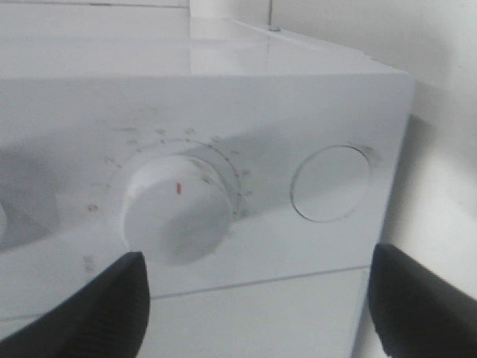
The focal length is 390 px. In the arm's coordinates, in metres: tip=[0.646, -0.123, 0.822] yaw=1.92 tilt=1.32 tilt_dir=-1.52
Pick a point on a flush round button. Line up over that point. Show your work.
Flush round button: pixel (330, 182)
Where the gripper would land: (472, 257)
Error right in the picture ≈ -0.028 m
Error up in the picture ≈ 0.025 m
Picture right, in the arm's axes = (cos(yaw), sin(yaw)) = (cos(1.92), sin(1.92)) = (-0.342, 0.940)
Picture up, in the arm's axes = (-sin(yaw), cos(yaw)) = (-0.940, -0.342)
Move = error right · picture right + error up · picture up = -0.028 · (-0.342, 0.940) + 0.025 · (-0.940, -0.342) = (-0.014, -0.035) m
New position = tip + move = (0.646, -0.123) + (-0.014, -0.035) = (0.632, -0.158) m
Distance to move = √((-0.014)² + (-0.035)²) = 0.038 m
Already lined up (within 0.02 m)? 0.038 ≥ 0.02, so no
